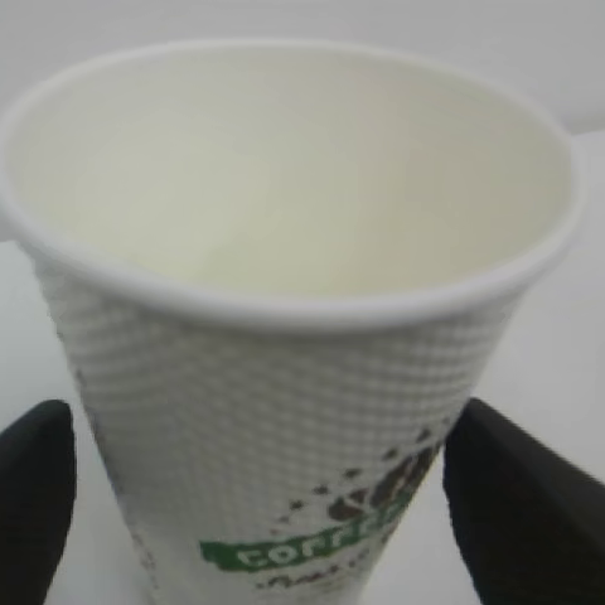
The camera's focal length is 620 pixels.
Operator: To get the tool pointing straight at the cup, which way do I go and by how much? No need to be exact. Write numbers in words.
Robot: right seven millimetres, up twenty-eight millimetres
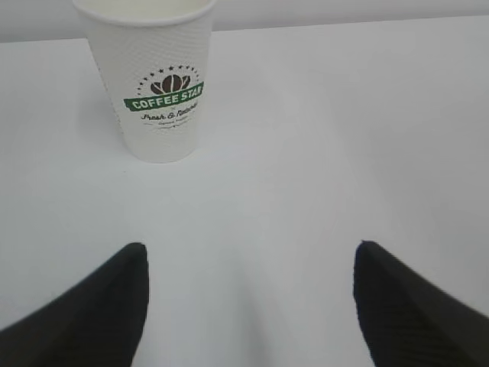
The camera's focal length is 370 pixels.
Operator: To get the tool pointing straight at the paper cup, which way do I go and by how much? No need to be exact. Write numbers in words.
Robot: left fifty-eight millimetres, up sixty-three millimetres
